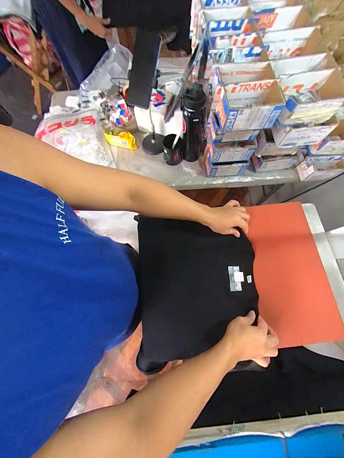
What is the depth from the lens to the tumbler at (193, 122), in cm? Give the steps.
Edge pixels: (195, 82), (191, 162)
Physical span parallel to the image plane ≈ 29.9 cm
Span in pixels = √((195 - 191)² + (162 - 82)²) = 80 px
Focal length ≈ 170 px
Distance from the camera = focal length · physical span / span in pixels = 170 · 29.9 / 80 = 63.5 cm
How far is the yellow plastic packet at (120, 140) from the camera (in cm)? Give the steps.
Edge pixels: (103, 135), (135, 142)
Physical span parallel to the image plane ≈ 14.4 cm
Span in pixels = √((135 - 103)² + (142 - 135)²) = 33 px
Distance from the camera = focal length · physical span / span in pixels = 170 · 14.4 / 33 = 74.2 cm
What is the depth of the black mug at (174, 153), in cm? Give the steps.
Edge pixels: (172, 134), (172, 165)
Physical span parallel to the image plane ≈ 13.5 cm
Span in pixels = 165 - 134 = 31 px
Distance from the camera = focal length · physical span / span in pixels = 170 · 13.5 / 31 = 74.0 cm
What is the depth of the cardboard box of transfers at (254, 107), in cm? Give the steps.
Edge pixels: (216, 104), (284, 104)
Physical span parallel to the image plane ≈ 19.2 cm
Span in pixels = 284 - 216 = 68 px
Distance from the camera = focal length · physical span / span in pixels = 170 · 19.2 / 68 = 48.0 cm
